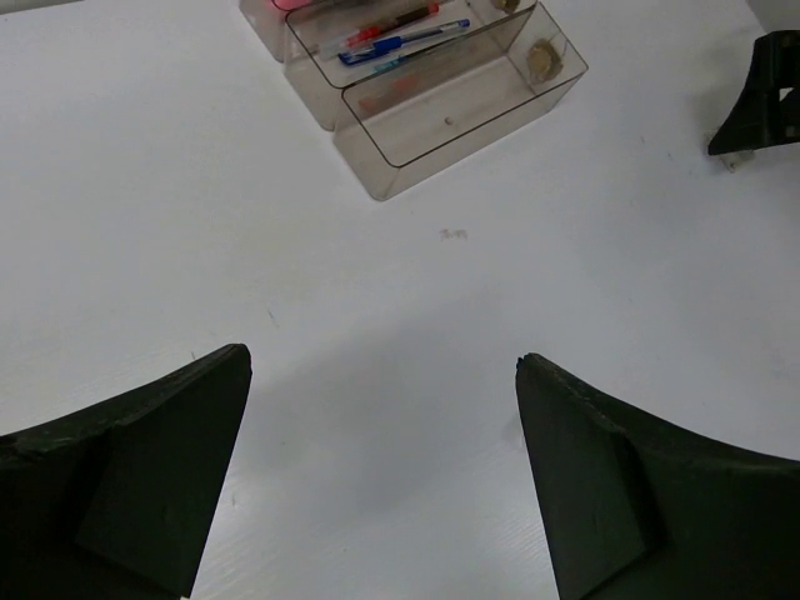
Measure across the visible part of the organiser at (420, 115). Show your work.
Physical size ≈ 9.5 cm
Edges: (430, 48), (482, 146)
Apparent size = sqrt((482 - 430)^2 + (146 - 48)^2) = 111 px
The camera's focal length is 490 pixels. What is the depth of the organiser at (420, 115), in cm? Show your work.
Distance from the camera = focal length * physical size / apparent size = 490 * 9.5 / 111 = 41.9 cm
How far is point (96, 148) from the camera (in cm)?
37.9
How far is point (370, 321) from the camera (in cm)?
40.1
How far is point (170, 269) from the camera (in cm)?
37.1
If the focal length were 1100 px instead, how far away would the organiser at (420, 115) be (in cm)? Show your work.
Distance from the camera = focal length * physical size / apparent size = 1100 * 9.5 / 111 = 94.1 cm
